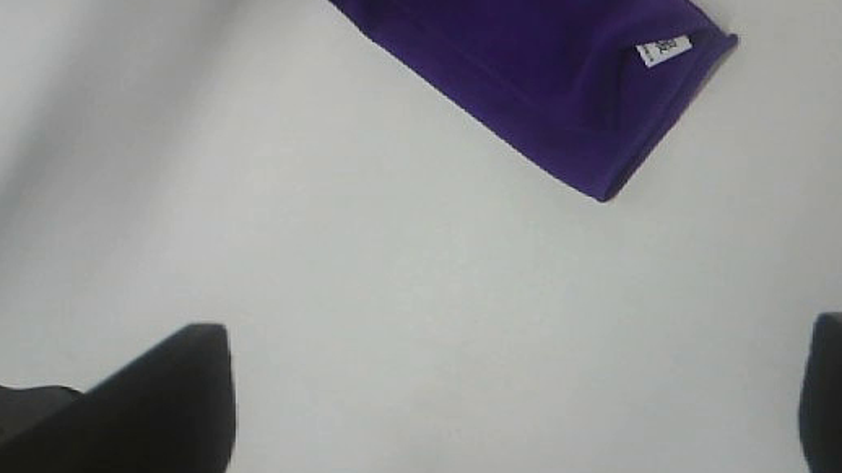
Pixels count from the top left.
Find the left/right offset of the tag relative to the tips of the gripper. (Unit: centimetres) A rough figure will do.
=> 8 cm right
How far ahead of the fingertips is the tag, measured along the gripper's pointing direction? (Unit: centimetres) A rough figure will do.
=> 29 cm
